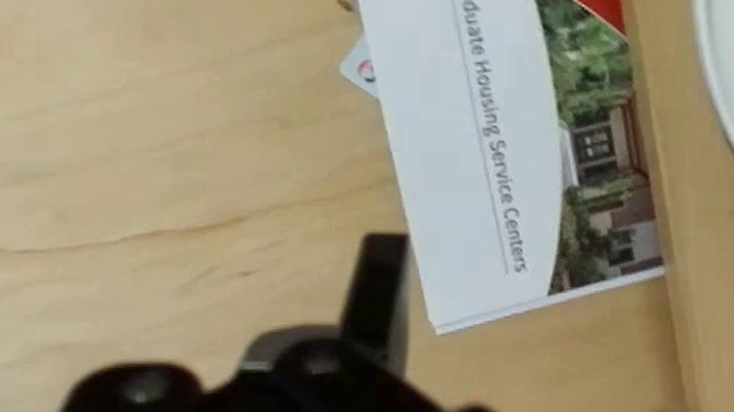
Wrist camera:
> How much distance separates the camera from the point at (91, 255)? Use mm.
~384 mm.
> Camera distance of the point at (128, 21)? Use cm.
~36.0 cm.
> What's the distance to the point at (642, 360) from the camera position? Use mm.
~408 mm.
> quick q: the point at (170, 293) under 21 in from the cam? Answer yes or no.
Yes.
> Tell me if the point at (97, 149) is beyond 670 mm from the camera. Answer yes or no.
No.
